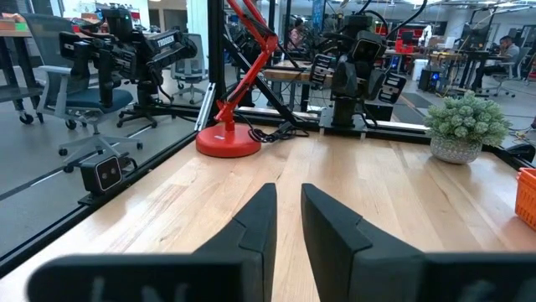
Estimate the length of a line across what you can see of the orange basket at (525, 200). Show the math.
Physical span ~ 8.1 cm
Edges: (525, 168), (525, 221)
Span in pixels = 221 - 168 = 53 px
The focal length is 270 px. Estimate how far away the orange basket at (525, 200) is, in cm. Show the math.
Depth = focal length * physical span / span in pixels = 270 * 8.1 / 53 = 41.3 cm
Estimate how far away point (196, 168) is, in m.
0.534
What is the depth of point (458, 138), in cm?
55.9
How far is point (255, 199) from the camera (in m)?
0.087
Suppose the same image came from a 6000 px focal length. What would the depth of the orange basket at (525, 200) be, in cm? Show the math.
Depth = focal length * physical span / span in pixels = 6000 * 8.1 / 53 = 917.0 cm
